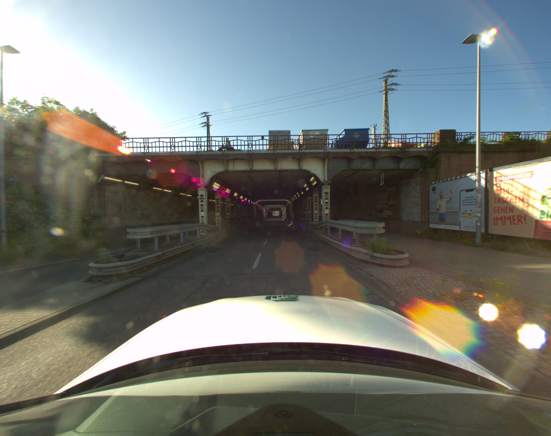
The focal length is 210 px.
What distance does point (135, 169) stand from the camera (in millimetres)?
12975

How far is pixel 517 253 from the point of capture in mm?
7041

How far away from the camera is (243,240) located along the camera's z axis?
50.0 feet

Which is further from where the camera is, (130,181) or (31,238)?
(130,181)

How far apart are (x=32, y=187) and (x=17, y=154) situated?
2.12 meters

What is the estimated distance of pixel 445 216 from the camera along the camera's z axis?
440 inches

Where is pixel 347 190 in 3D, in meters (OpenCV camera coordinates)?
(8.36, -3.19, 25.26)

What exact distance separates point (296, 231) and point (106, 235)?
1621cm

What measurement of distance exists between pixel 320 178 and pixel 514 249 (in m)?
8.98

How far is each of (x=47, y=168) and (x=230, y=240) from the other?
11510mm

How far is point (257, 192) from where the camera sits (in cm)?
2685

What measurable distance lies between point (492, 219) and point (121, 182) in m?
20.3

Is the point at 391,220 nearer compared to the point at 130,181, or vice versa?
the point at 130,181

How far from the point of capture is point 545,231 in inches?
270

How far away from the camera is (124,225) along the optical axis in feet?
47.8

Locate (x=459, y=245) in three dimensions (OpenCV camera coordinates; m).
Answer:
(7.77, 1.25, 8.90)

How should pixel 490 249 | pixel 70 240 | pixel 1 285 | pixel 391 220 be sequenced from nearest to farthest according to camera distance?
pixel 1 285 < pixel 490 249 < pixel 70 240 < pixel 391 220

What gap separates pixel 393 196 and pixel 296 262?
1249cm

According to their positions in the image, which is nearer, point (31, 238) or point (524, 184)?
point (524, 184)

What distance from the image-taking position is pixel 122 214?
14.4m

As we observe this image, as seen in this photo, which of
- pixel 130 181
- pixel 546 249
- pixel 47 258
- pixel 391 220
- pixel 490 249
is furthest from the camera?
pixel 391 220

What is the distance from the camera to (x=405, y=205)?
14874 millimetres

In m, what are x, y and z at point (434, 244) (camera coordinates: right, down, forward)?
(7.13, 1.28, 9.47)
